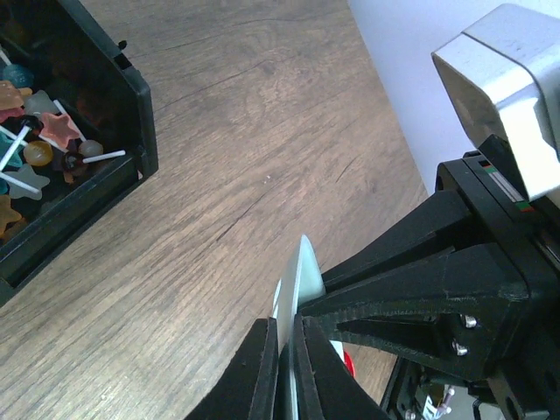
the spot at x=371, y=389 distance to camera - 41.0 cm
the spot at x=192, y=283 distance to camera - 26.7 cm
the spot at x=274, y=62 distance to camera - 37.7 cm
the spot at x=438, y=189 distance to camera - 16.1 cm
